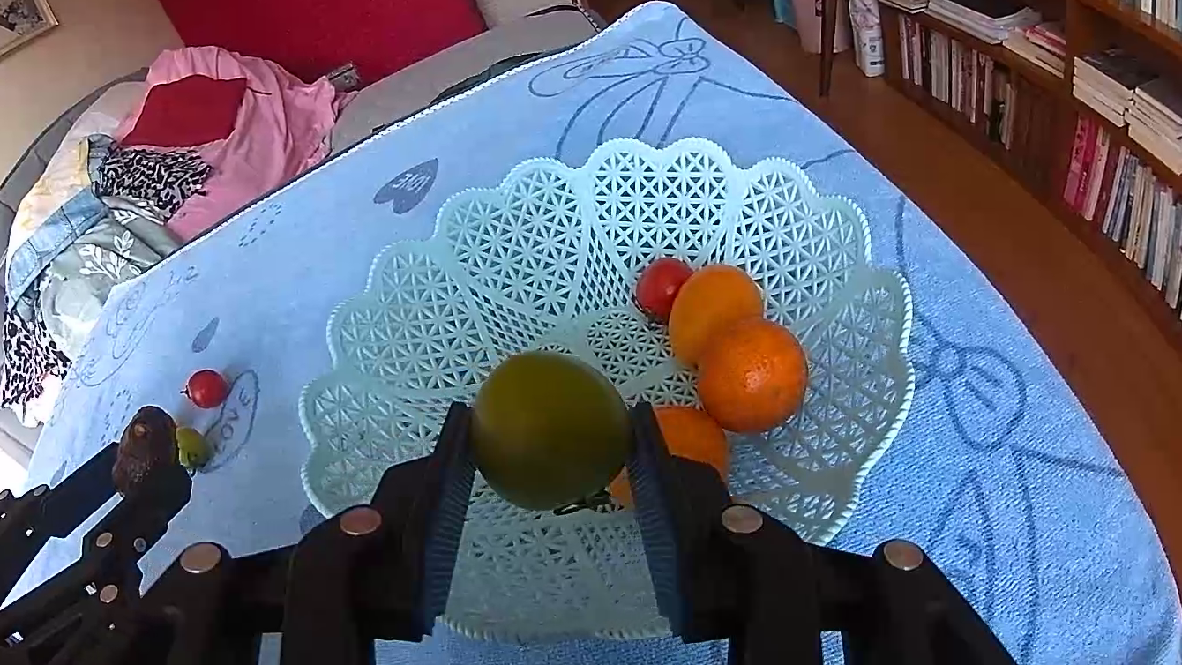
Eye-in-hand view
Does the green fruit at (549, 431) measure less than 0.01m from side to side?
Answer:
nope
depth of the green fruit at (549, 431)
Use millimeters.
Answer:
106mm, roughly.
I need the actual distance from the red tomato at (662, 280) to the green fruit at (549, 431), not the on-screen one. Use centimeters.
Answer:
Straight line: 13.2cm.
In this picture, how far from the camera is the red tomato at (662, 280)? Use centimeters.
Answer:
About 22.5cm from the camera.
